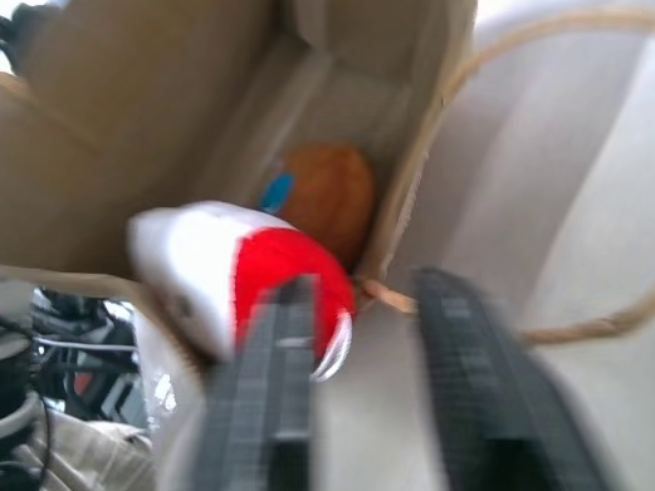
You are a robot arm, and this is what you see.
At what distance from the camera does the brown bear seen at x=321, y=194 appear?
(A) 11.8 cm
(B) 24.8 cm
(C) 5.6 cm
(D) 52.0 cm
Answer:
(B)
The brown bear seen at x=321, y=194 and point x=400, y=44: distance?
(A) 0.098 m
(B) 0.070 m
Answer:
(A)
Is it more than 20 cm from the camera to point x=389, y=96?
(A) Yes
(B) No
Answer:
(A)
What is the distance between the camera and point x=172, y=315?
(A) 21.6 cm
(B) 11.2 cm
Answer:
(A)
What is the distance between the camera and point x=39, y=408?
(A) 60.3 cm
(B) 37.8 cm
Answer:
(B)
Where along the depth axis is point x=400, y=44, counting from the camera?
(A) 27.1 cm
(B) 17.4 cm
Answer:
(A)
